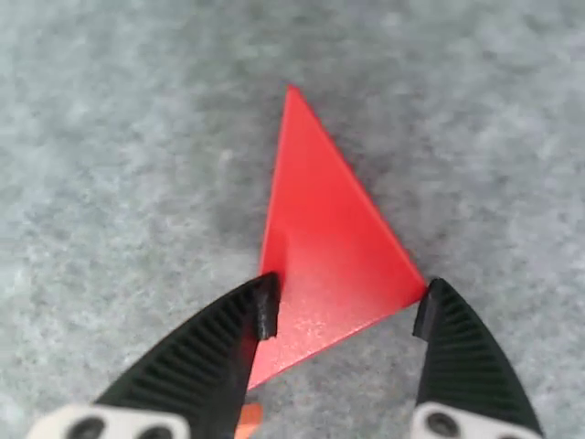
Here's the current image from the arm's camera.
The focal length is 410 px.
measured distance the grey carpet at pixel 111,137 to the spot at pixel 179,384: 0.061m
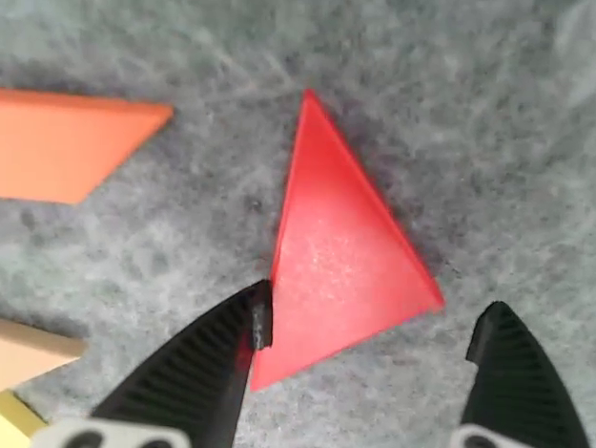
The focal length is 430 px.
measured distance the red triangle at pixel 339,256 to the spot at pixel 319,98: 0.040m
